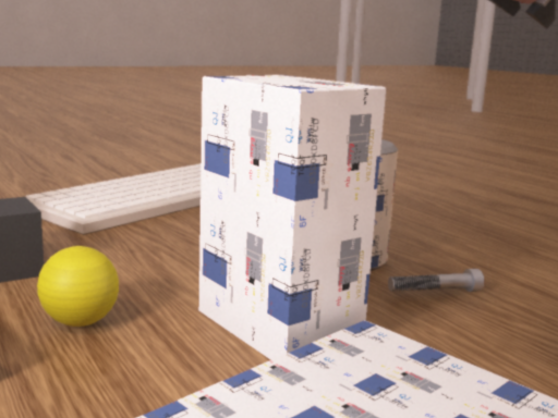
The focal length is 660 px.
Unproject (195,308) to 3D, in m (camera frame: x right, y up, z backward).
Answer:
(-0.063, -0.075, -0.491)

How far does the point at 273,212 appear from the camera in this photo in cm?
39.9

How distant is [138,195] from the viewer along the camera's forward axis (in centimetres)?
74.4

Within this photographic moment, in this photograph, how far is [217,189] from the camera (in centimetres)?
44.5

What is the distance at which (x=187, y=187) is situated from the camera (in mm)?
790

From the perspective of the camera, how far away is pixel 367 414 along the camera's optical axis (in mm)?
327

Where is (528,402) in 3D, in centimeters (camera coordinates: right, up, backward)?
(12.6, -9.9, -34.7)

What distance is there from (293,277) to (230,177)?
3.21 inches

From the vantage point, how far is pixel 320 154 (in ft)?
1.26

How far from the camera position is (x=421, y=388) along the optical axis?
0.35 m

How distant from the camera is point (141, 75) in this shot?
2793 mm

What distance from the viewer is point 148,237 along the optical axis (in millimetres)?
650

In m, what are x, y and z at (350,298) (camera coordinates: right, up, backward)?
(0.046, -0.058, -0.430)
